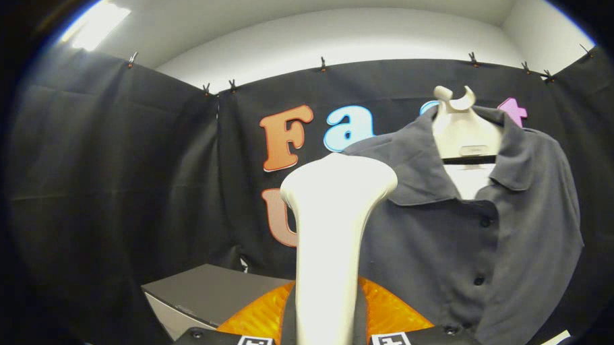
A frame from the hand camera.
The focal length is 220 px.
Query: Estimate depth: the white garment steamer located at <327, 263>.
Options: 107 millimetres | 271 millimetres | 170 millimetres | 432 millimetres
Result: 107 millimetres
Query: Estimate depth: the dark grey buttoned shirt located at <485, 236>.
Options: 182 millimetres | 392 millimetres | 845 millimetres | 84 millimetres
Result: 182 millimetres
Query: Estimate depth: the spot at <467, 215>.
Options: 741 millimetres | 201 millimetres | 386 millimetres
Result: 201 millimetres
